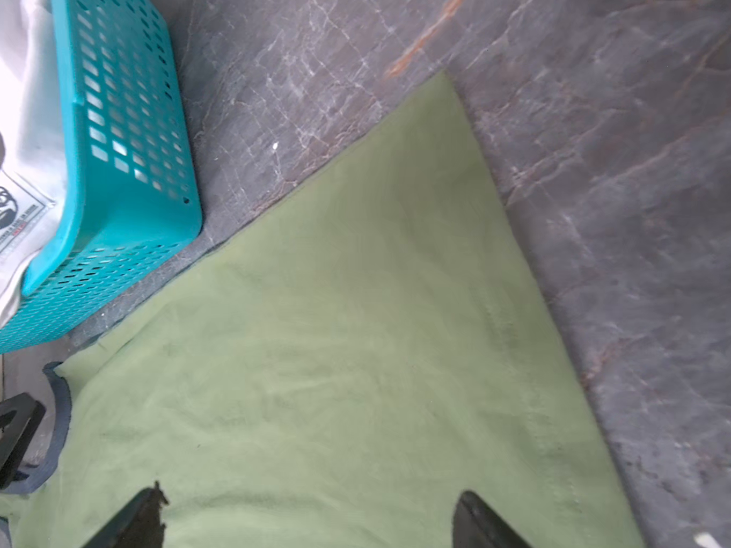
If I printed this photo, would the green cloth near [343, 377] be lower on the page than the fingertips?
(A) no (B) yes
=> A
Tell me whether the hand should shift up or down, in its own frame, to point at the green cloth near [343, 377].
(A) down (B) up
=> A
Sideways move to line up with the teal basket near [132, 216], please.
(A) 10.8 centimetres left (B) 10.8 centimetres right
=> A
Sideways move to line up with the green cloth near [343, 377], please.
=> 1.5 centimetres right.
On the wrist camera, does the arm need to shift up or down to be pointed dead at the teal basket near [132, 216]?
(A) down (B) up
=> B
